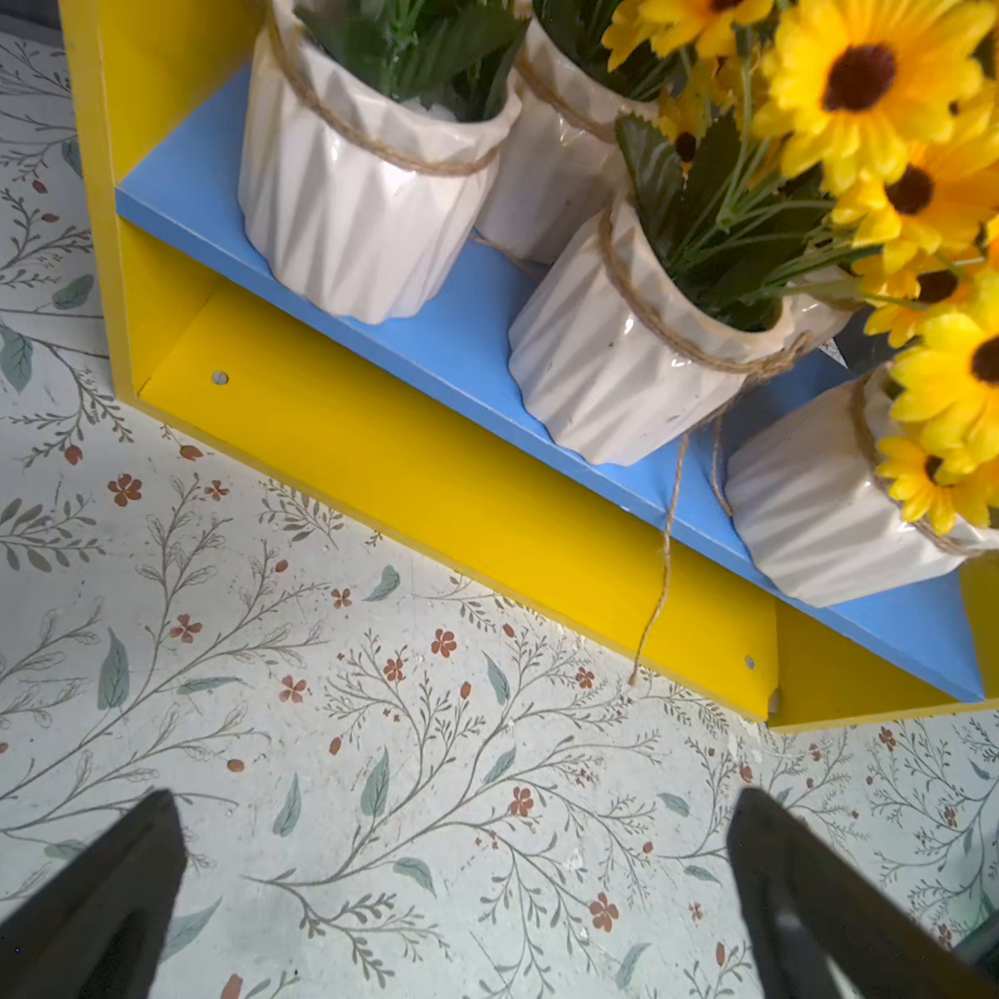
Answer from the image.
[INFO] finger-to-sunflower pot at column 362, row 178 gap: 16.9 cm.
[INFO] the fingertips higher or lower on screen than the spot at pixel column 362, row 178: Lower.
